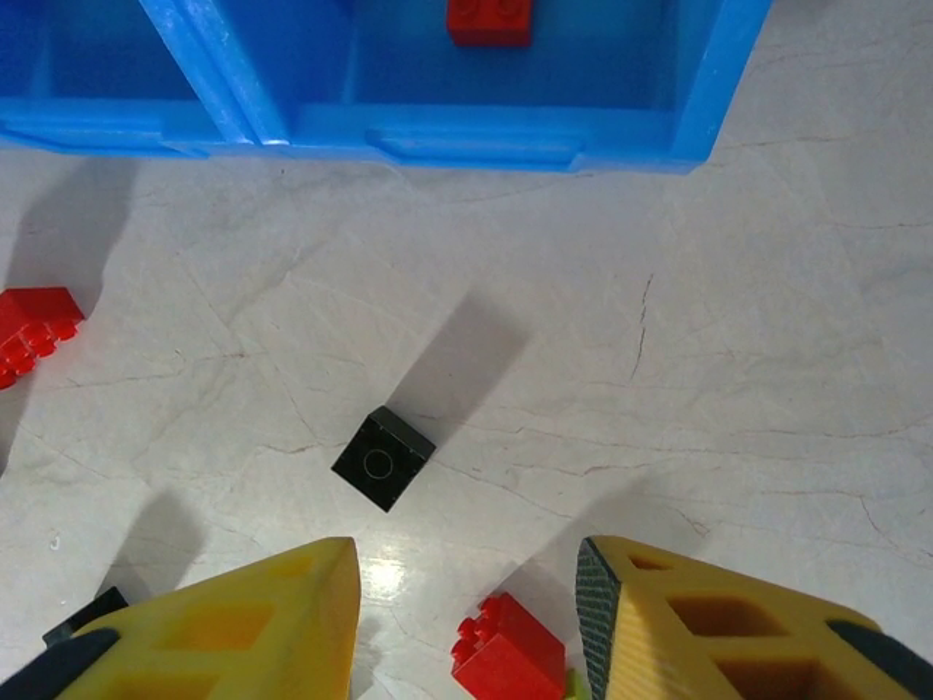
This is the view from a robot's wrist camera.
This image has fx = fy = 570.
- the black lego located at (382, 458) forward offset from the jaw tips along the gripper's pointing direction: 13.3cm
- sideways move to the black lego located at (382, 458): 3.5cm left
- finger-to-red lego located at (508, 664) gap: 17.8cm
